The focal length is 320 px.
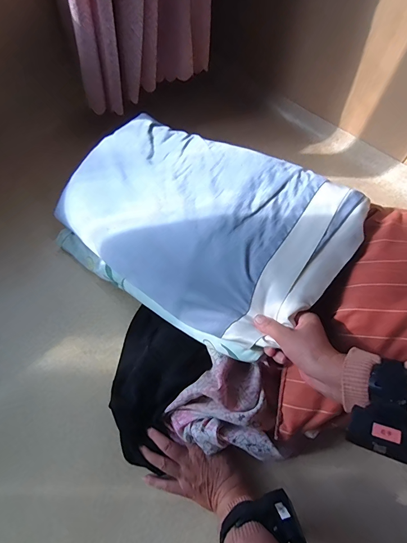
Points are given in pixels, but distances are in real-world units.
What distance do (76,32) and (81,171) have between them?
293 mm

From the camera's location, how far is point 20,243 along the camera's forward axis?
2.301 feet

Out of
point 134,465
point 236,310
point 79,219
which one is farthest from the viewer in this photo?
point 79,219

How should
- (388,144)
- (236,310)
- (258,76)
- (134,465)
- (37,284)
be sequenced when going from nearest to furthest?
(236,310)
(134,465)
(37,284)
(388,144)
(258,76)

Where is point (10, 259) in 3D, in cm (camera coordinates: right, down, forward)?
(-40.0, -2.4, 67.2)

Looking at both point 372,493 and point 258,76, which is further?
point 258,76

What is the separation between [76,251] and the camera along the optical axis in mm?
681

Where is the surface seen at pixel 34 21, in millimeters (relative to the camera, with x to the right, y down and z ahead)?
(-390, -579, 749)

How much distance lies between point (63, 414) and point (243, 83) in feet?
2.939

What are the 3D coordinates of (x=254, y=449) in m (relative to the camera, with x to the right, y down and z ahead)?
(0.074, 0.260, 0.475)

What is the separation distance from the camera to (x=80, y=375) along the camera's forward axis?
23.10 inches

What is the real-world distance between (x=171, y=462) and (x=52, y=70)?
898mm

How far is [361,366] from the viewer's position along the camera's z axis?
354 mm

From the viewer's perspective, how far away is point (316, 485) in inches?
20.59

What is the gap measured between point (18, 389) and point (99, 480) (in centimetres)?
20.9

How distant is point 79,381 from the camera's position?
58.2 centimetres

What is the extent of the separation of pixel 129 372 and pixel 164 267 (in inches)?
7.93

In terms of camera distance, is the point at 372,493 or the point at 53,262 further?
the point at 53,262

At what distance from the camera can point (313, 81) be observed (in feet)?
2.649

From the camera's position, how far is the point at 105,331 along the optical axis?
62.7 centimetres

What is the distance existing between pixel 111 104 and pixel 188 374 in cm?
65.7

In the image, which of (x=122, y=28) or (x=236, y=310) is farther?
(x=122, y=28)

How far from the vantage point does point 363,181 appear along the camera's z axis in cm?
81.4
